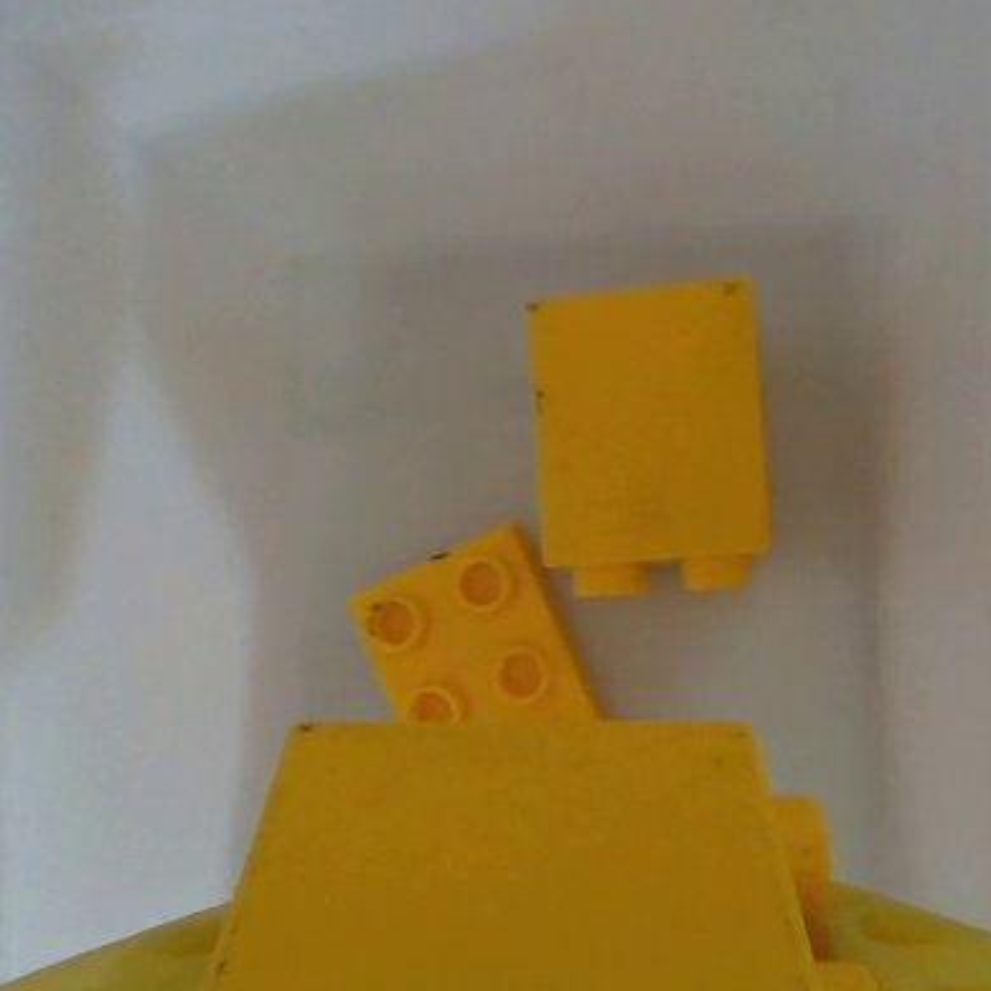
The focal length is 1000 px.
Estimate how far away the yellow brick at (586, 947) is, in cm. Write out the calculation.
Real size ≈ 3.8 cm
Edges: (219, 947), (806, 947)
Apparent size = 806 − 219 = 587 px
Distance from the camera = focal length × real size / apparent size = 1000 × 3.8 / 587 = 6.5 cm
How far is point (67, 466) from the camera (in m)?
0.116
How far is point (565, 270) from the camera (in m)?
0.173
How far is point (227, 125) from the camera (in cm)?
12.2
